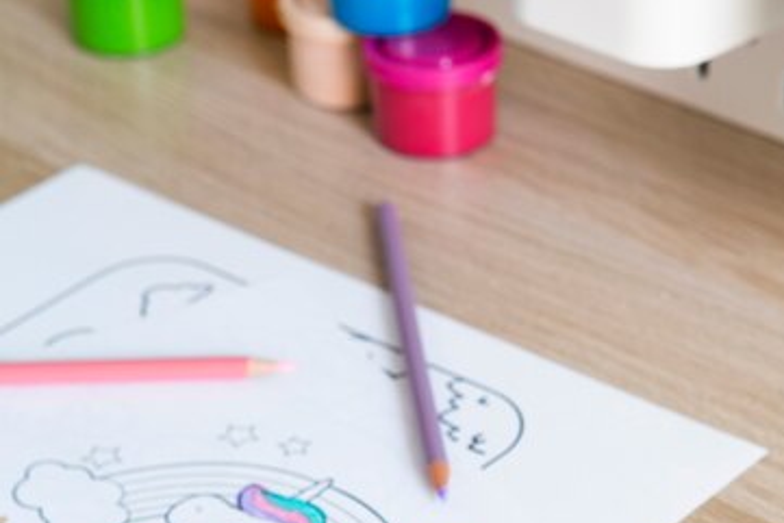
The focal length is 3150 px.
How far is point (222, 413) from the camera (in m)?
1.088
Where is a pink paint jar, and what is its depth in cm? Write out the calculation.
Position in the image: (437, 87)
Edge pixels: (392, 148), (483, 20)
Span in pixels = sqrt((483 - 392)^2 + (148 - 20)^2) = 157 px
Actual span ≈ 6.1 cm
Distance from the camera = focal length * actual span / span in pixels = 3150 * 6.1 / 157 = 122.4 cm
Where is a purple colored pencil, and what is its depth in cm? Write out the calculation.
Position in the image: (413, 346)
Edge pixels: (383, 202), (444, 495)
Span in pixels = sqrt((444 - 383)^2 + (495 - 202)^2) = 299 px
Actual span ≈ 10.6 cm
Distance from the camera = focal length * actual span / span in pixels = 3150 * 10.6 / 299 = 111.7 cm
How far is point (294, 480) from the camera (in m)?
1.057
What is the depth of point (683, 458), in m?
1.066
